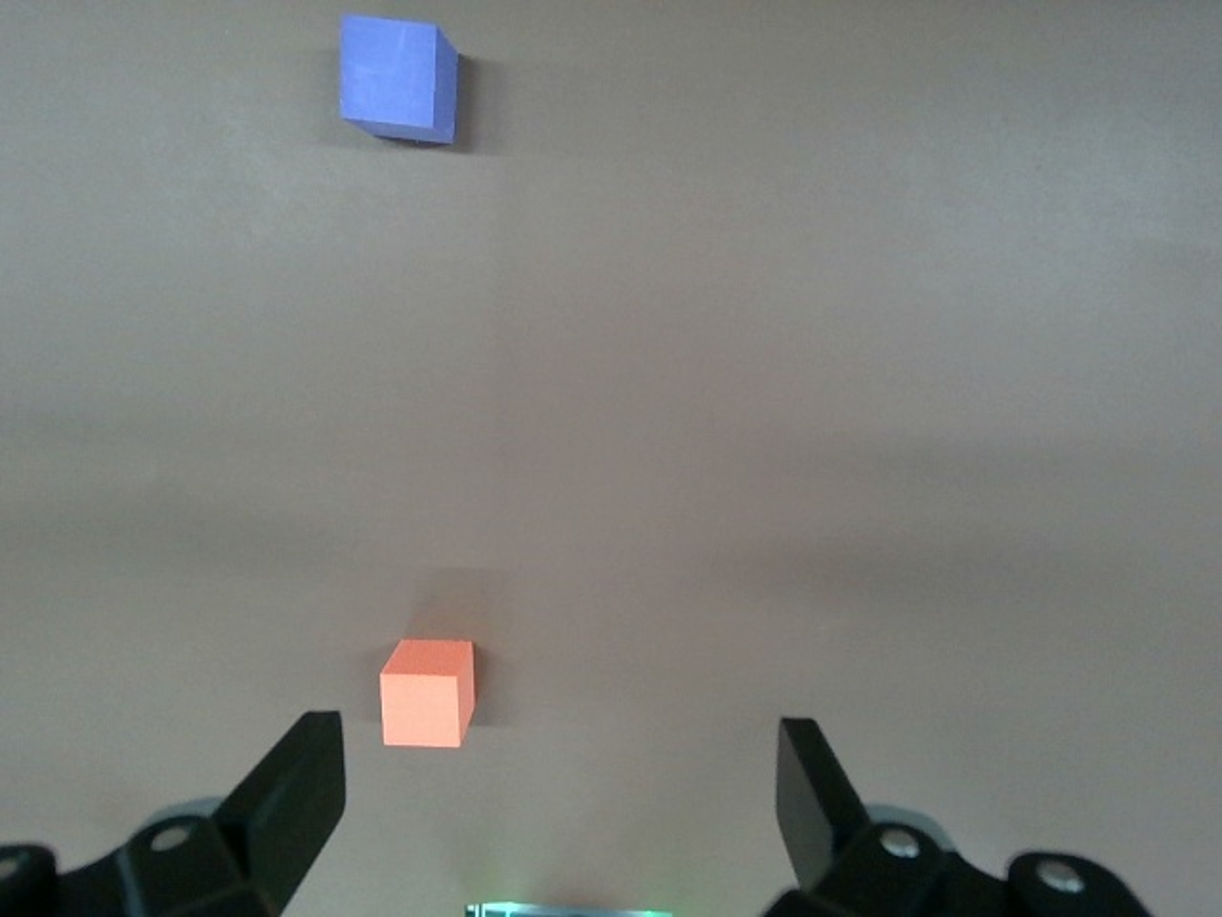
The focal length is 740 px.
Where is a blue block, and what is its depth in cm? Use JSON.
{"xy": [396, 62], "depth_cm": 46.1}
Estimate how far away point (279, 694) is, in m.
0.634
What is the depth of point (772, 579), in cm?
60.7
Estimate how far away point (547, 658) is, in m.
0.624
